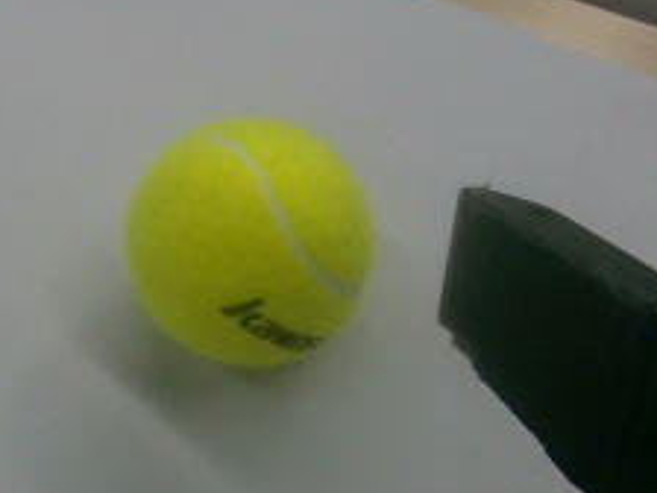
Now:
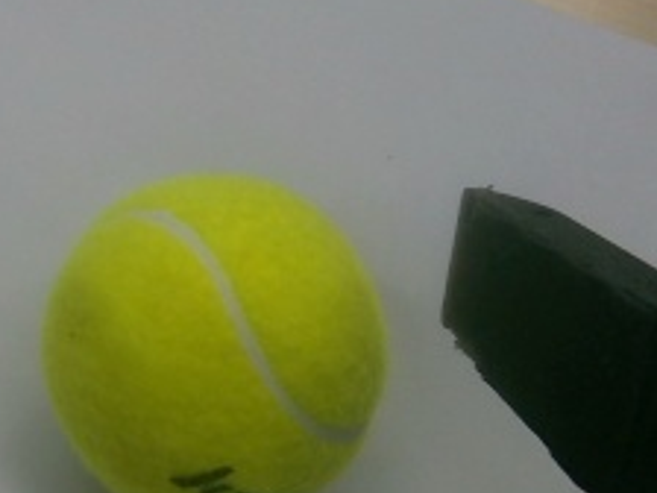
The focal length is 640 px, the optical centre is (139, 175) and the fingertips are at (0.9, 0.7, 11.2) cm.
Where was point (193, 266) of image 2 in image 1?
[240, 164]
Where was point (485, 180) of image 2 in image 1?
[482, 179]
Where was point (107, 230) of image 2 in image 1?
[177, 149]
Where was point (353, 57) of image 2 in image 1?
[363, 65]
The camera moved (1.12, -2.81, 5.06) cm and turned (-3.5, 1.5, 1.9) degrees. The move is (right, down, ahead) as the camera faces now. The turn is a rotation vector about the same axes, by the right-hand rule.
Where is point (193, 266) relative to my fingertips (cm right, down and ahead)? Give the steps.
Match in image 1: (240, 164)
Lens distortion: small
Corrected for the turn = (240, 164) rotated by (3.5, -1.5, -1.9) degrees = (222, 122)
Disparity in y = 122 - 266 = -144 px
Pixels from centre = 122 - 175 = -53 px
Depth = (focal length * move down - pixels from centre * move ahead) / disparity = (640 * (-2.81) - (-53) * 5.06) / (-144) = (-1798.4 - (-268.18)) / (-144) = -1530.22 / (-144) = 10.6 cm
Right of the camera = (x - centre x) * depth / focal length = (193 - 139) * 10.6 / 640 = 0.9 cm
Down from the camera = (y - centre y) * depth / focal length = (266 - 175) * 10.6 / 640 = 1.5 cm
From the fingertips = (right, down, depth) - fingertips = (0.9, 1.5, 10.6) - (0.9, 0.7, 11.2) = (0.0, 0.8, -0.6) cm
Between the fingers? yes
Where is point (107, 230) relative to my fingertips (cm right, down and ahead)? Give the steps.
Match in image 1: (177, 149)
Lens distortion: small
Corrected for the turn = (177, 149) rotated by (3.5, -1.5, -1.9) degrees = (159, 109)
Disparity in y = 109 - 230 = -121 px
Pixels from centre = 109 - 175 = -66 px
Depth = (focal length * move down - pixels from centre * move ahead) / disparity = (640 * (-2.81) - (-66) * 5.06) / (-121) = (-1798.4 - (-333.96)) / (-121) = -1464.44 / (-121) = 12.1 cm
Right of the camera = (x - centre x) * depth / focal length = (107 - 139) * 12.1 / 640 = -0.6 cm
Down from the camera = (y - centre y) * depth / focal length = (230 - 175) * 12.1 / 640 = 1.0 cm
From the fingertips = (right, down, depth) - fingertips = (-0.6, 1.0, 12.1) - (0.9, 0.7, 11.2) = (-1.5, 0.3, 0.9) cm
Between the fingers? maybe
